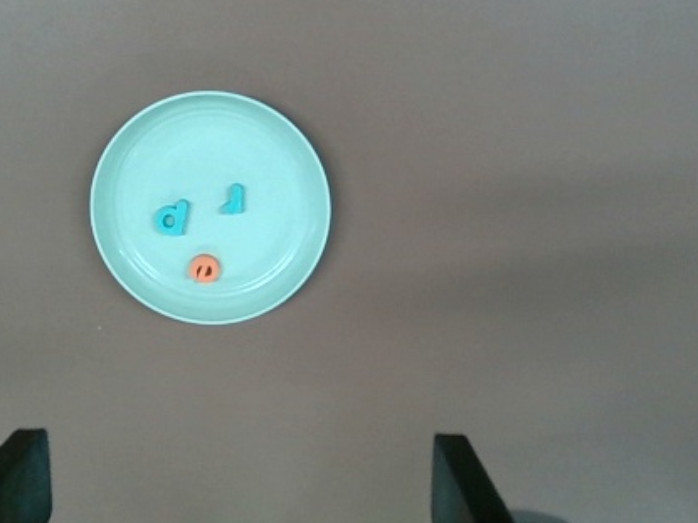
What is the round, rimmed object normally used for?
It is a plate, normally used for serving or holding food.

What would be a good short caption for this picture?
Small colourful pieces on a round plate

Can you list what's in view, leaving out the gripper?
A plate, two blue letter-like pieces, an orange piece

What depth does the camera see the pale green plate @ [253, 142] at in m?
approximately 0.538 meters

